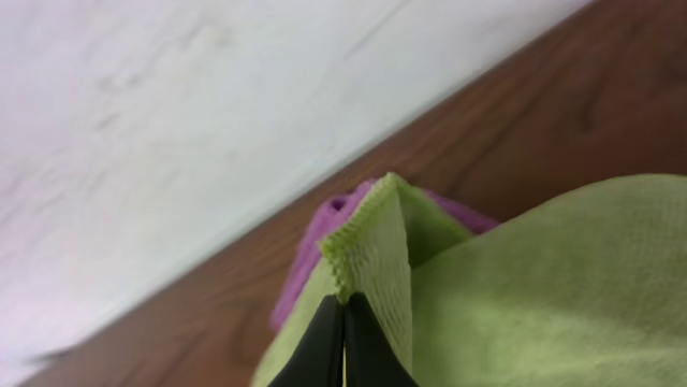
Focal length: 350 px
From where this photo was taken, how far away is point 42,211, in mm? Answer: About 281mm.
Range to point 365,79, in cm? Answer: Looks like 23cm.
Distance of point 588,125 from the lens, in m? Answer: It's roughly 0.17m from the lens.
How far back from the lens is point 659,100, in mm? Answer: Close to 155mm.
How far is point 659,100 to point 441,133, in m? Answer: approx 0.10m
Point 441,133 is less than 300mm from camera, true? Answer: yes
